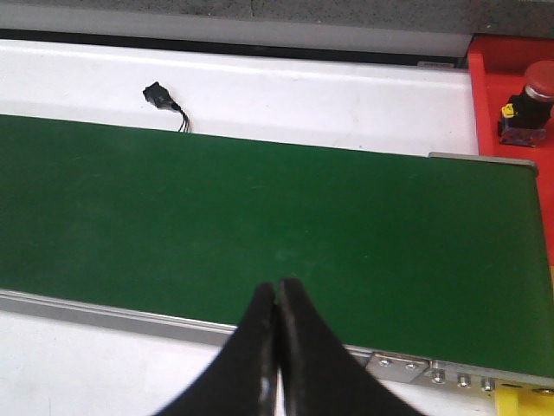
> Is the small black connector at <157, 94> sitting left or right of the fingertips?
Left.
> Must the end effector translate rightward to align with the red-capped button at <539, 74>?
Yes.
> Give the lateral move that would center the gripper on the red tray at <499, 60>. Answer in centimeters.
22.8 cm right.
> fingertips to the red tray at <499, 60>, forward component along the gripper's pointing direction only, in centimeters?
Roughly 35.7 cm.
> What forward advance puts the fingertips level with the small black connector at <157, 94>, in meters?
Roughly 0.369 m.
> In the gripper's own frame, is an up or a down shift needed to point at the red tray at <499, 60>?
Up.
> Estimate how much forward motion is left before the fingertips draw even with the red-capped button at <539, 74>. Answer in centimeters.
Roughly 26.1 cm.
